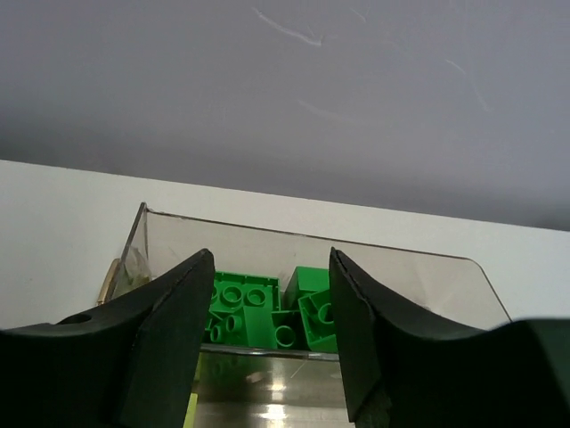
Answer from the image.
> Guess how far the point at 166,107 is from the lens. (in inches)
around 11.9 inches
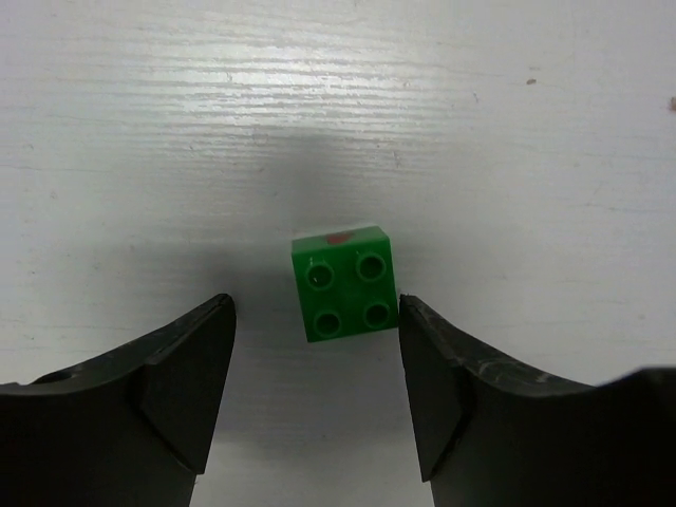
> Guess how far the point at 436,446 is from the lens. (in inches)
around 3.7 inches
